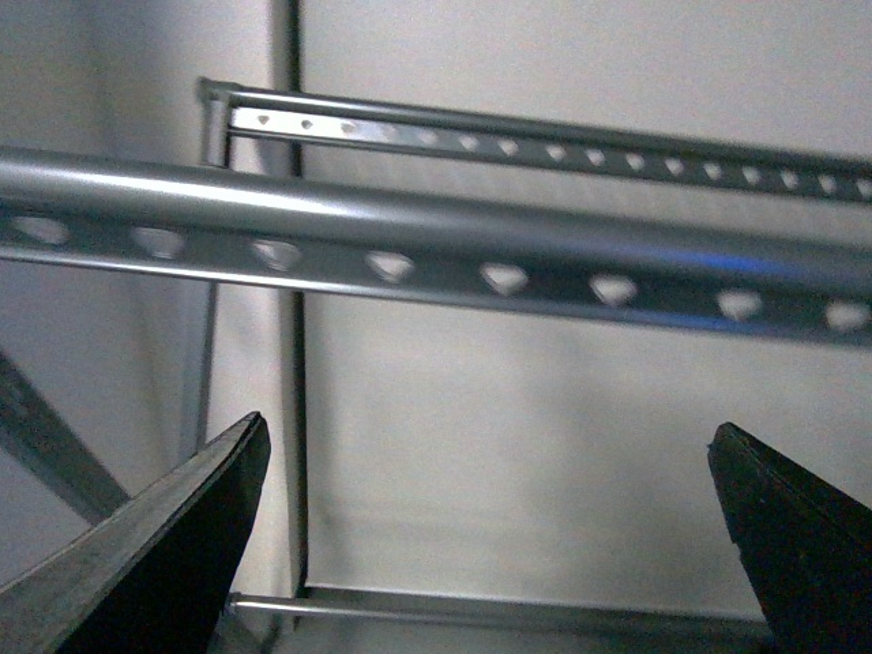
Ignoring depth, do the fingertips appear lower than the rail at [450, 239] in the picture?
Yes.
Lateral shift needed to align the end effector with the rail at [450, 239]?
Left 0.3 cm.
